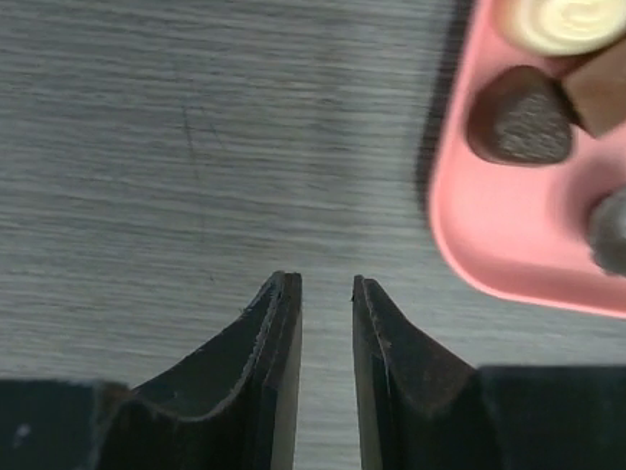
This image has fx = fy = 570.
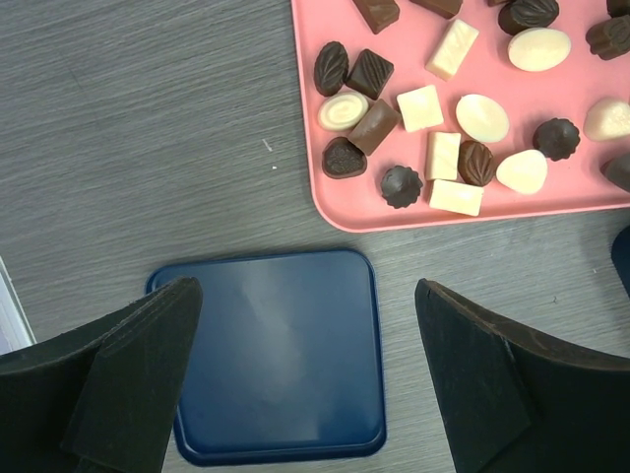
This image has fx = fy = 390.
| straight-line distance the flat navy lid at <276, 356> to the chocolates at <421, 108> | 23 cm |
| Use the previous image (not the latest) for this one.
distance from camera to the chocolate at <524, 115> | 16 cm |
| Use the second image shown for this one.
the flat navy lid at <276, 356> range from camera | 33 cm |
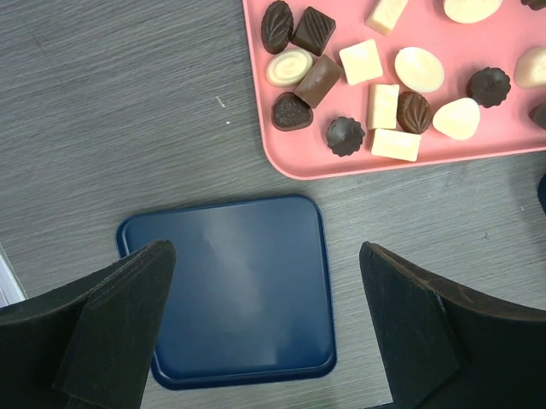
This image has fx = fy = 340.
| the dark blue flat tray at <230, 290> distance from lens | 32 cm |
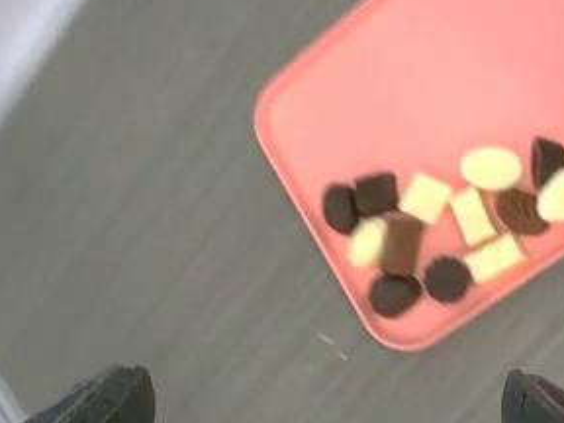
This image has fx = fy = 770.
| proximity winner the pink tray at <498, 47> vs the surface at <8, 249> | the pink tray at <498, 47> |
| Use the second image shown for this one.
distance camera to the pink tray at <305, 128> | 28 cm |
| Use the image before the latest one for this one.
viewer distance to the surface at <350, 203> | 29 cm |
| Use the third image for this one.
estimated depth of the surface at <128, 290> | 10 cm |
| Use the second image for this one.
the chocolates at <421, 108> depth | 27 cm |
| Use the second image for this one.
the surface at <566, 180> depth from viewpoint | 29 cm |
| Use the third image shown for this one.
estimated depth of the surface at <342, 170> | 28 cm |
